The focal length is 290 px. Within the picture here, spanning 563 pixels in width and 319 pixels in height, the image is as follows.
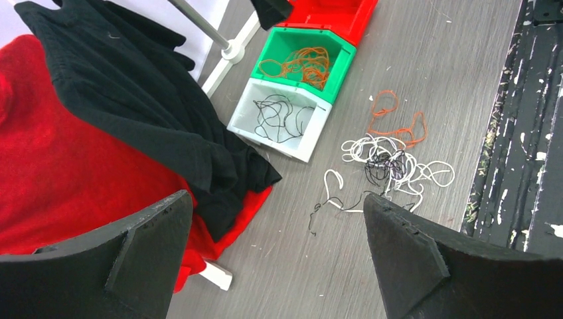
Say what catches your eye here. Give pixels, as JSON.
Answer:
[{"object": "orange cable", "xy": [398, 131]}]

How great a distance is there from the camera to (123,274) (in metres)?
0.084

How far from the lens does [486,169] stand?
0.419 meters

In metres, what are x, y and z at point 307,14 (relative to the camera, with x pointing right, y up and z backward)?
(0.062, 0.342, -0.668)

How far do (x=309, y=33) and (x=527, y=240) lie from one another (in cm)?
47.7

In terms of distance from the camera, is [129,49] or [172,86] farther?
[172,86]

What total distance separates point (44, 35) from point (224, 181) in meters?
0.255

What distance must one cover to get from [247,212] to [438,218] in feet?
1.150

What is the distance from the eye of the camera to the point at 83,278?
0.221 feet

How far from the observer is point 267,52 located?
61.0cm

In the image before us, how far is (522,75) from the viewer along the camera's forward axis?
427mm

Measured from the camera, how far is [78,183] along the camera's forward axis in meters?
0.410

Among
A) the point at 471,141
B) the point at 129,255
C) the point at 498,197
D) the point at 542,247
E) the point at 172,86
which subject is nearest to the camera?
the point at 129,255

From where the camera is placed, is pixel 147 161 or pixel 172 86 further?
pixel 172 86

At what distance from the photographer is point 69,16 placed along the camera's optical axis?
1.280ft

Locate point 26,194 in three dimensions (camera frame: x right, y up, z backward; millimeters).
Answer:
(-312, -40, -347)

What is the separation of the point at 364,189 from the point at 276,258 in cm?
21.3

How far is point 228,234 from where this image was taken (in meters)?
0.604
